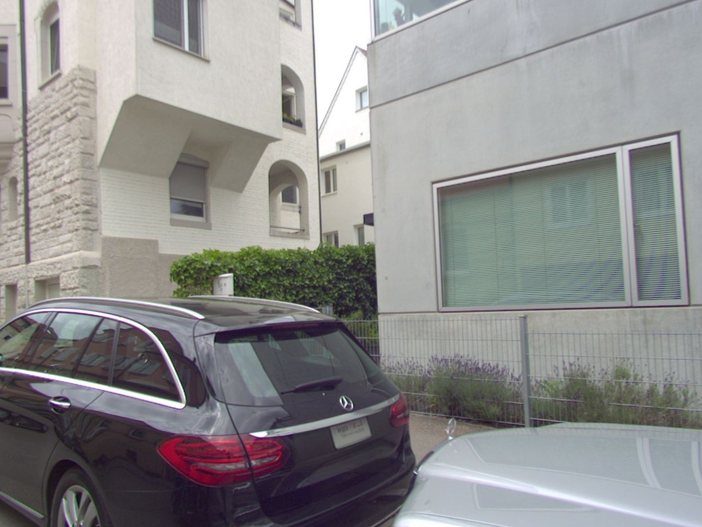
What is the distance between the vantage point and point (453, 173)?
7.01 metres

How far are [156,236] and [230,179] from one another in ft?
8.59

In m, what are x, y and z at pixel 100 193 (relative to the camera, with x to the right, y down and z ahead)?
(-5.36, -1.44, 11.06)

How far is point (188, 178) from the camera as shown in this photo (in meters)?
13.1

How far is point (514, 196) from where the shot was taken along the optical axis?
19537mm

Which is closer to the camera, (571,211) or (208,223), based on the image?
(208,223)

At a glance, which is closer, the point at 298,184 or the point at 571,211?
the point at 298,184

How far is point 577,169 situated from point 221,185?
9616 millimetres

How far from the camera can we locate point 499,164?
665cm

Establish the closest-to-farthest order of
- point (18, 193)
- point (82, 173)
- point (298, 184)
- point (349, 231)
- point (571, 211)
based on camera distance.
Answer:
1. point (82, 173)
2. point (18, 193)
3. point (298, 184)
4. point (571, 211)
5. point (349, 231)

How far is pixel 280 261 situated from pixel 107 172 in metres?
4.72

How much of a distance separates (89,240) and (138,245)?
109 cm

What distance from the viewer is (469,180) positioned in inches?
271

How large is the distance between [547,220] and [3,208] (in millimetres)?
16737

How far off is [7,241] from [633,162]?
1399cm

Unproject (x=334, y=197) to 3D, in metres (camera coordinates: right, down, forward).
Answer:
(-0.81, -3.05, 25.76)

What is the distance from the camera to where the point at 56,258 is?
11.2 m

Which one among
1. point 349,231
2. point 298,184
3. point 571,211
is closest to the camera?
point 298,184

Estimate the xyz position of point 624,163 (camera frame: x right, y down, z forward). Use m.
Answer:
(2.83, -1.01, 5.84)

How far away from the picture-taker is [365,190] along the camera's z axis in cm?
2442

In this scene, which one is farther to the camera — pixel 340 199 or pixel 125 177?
pixel 340 199

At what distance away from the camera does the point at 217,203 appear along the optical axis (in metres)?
13.6

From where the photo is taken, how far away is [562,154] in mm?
6261
